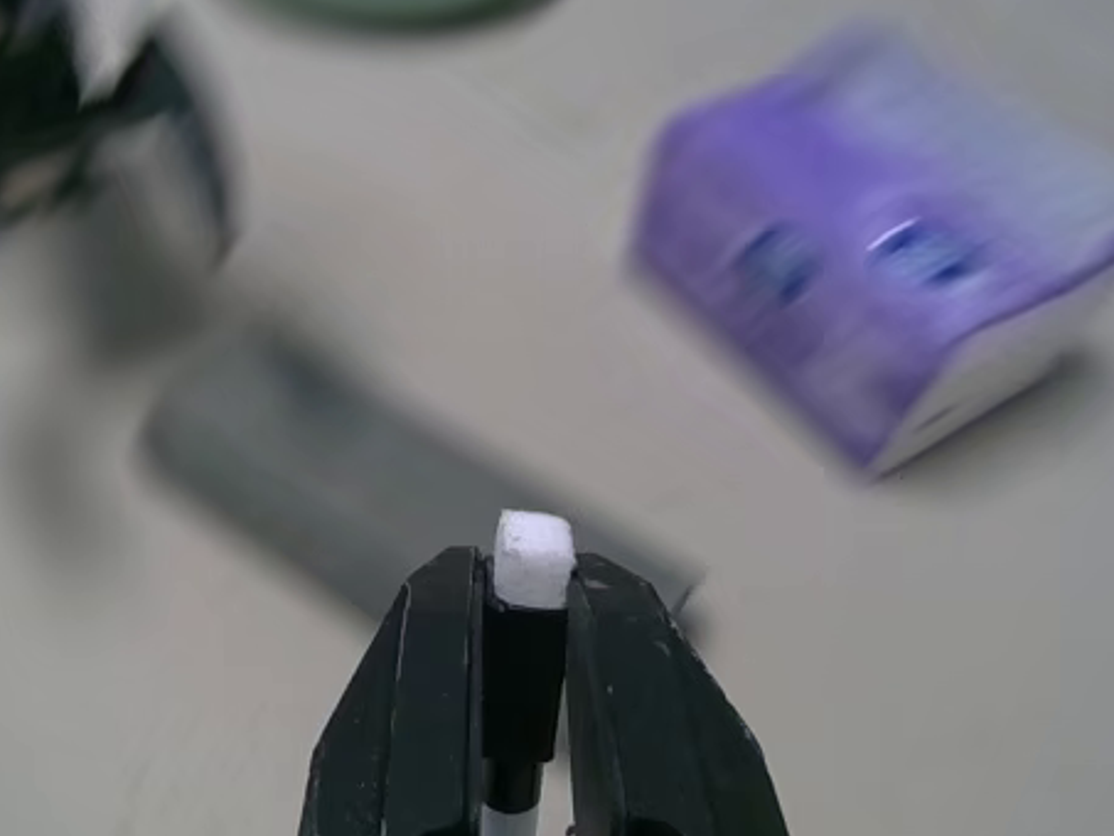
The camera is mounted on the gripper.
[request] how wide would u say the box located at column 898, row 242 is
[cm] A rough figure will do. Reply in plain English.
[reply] From the image, the width of the box located at column 898, row 242 is estimated at 13 cm.
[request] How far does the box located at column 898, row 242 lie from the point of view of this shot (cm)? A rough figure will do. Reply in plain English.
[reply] The box located at column 898, row 242 has a depth from the camera of 27 cm.
